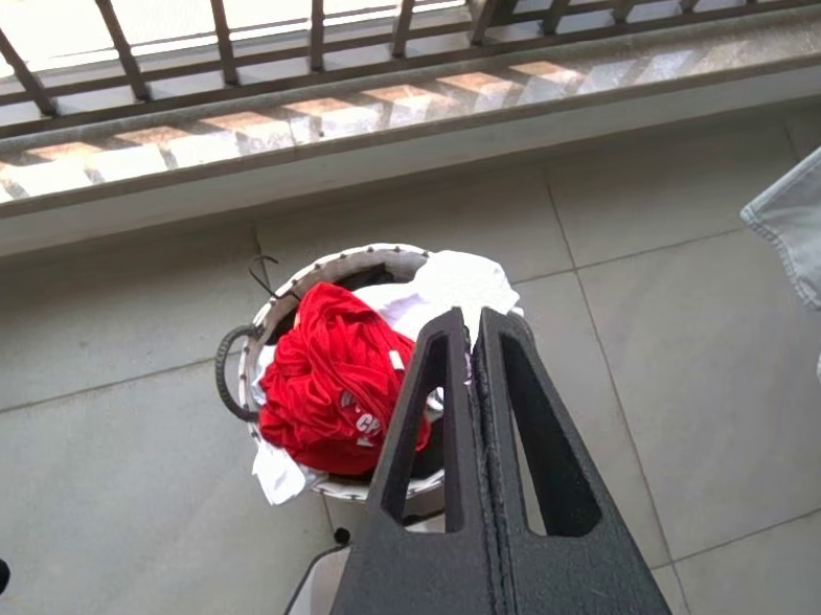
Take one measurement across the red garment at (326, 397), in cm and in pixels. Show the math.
True size ≈ 23.9 cm
Edge pixels: (304, 465), (359, 299)
Size in pixels = sqrt((359 - 304)^2 + (465 - 299)^2) = 175 px
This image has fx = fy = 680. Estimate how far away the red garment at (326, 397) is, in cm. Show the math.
Depth = focal length * true size / size in pixels = 680 * 23.9 / 175 = 92.9 cm
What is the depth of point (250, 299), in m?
1.321
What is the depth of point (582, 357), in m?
1.396
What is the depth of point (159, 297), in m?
1.293
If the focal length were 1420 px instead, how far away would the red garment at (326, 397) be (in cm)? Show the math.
Depth = focal length * true size / size in pixels = 1420 * 23.9 / 175 = 193.9 cm
